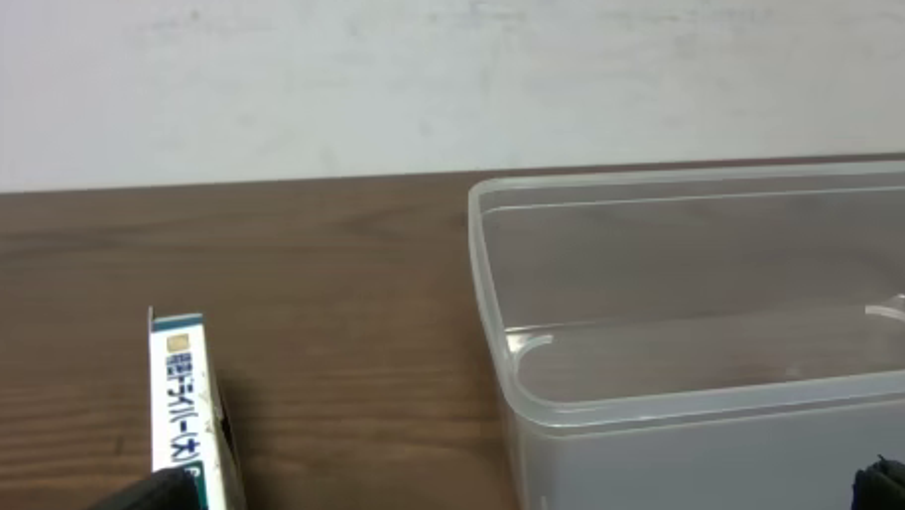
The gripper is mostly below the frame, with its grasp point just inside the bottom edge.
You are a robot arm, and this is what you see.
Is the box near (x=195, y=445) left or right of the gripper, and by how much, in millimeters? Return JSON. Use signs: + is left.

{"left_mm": 120}

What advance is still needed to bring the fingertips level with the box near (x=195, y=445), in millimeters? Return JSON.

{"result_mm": 103}

